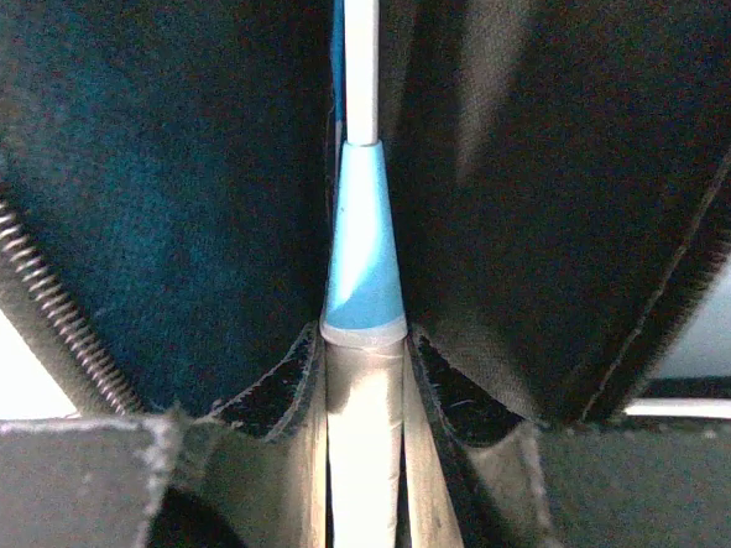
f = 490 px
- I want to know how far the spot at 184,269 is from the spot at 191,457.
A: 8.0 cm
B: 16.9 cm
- A: 8.0 cm
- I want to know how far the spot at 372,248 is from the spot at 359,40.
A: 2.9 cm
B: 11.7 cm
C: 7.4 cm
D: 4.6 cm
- D: 4.6 cm
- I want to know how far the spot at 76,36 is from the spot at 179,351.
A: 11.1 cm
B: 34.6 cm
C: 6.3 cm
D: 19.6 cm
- C: 6.3 cm
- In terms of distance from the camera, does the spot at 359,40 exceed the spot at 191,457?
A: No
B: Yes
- B: Yes
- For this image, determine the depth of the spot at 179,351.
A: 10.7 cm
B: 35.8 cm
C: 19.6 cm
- A: 10.7 cm
